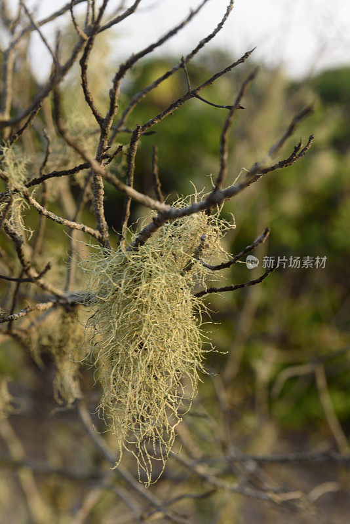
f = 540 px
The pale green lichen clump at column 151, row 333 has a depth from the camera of 0.366 m.
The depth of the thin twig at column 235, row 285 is 0.368 m.
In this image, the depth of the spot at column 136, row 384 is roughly 0.372 m.
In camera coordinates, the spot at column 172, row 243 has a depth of 0.378 m.
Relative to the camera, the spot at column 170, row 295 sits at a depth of 0.381 m.
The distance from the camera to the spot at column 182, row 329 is 0.385 m.
